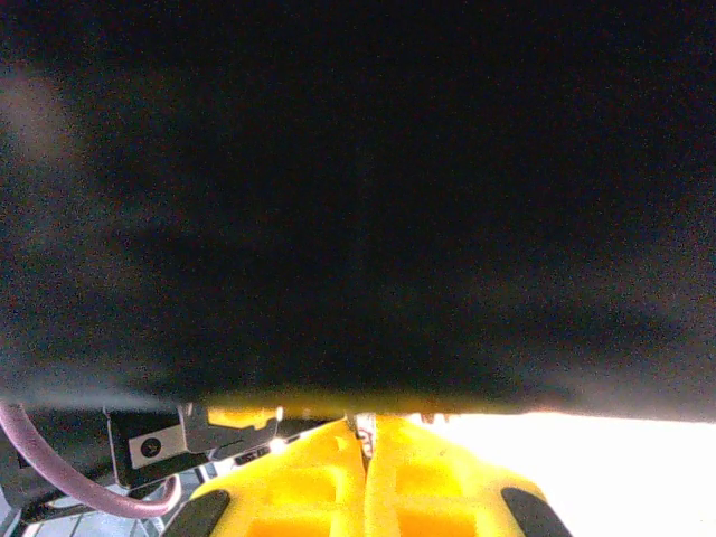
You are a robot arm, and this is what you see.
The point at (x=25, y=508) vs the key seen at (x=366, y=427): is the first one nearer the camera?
no
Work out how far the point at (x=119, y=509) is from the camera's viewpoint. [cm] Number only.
16.6
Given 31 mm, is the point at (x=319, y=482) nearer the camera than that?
no
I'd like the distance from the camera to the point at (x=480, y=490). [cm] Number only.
6.1
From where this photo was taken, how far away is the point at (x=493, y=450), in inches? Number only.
11.4
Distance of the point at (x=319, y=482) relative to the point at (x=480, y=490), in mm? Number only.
24
